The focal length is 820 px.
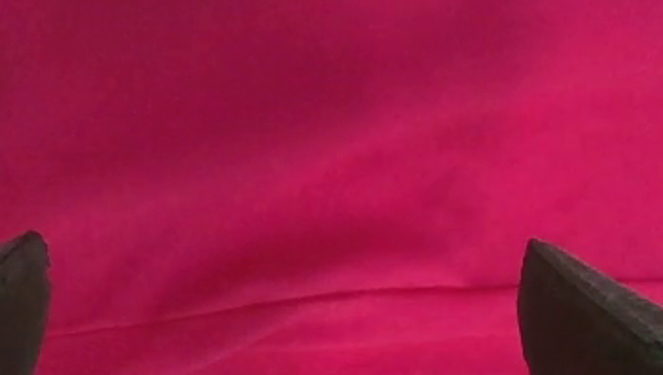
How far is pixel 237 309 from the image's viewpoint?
20.4 cm

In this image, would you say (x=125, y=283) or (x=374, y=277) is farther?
(x=374, y=277)

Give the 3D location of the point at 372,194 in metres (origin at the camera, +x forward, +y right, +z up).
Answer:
(0.203, 0.010, -0.001)

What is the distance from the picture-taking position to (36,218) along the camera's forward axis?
0.173 m

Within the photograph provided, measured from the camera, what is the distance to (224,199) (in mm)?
188

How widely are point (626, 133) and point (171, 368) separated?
13.5cm

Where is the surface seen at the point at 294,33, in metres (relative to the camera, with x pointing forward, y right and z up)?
(0.177, -0.008, 0.034)

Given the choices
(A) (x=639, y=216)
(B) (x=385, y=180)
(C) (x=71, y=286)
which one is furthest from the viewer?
(A) (x=639, y=216)

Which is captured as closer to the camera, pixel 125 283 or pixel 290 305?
pixel 125 283

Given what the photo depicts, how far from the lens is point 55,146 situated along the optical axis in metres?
0.167

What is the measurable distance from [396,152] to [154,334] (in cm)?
7.3

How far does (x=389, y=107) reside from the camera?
19.4 cm

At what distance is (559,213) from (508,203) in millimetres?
18

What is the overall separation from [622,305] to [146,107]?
10.3 cm

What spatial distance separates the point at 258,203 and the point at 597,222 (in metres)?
0.102

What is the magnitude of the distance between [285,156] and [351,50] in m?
0.029

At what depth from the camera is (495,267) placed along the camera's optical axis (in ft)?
0.749

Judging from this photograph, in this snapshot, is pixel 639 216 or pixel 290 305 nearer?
pixel 290 305

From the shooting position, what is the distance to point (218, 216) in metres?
0.190

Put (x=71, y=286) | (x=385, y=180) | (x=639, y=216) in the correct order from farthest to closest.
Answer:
(x=639, y=216), (x=385, y=180), (x=71, y=286)

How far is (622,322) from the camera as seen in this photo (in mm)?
107

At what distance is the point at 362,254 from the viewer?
8.25 inches

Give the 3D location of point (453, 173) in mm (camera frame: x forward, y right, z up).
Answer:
(210, 31, 4)
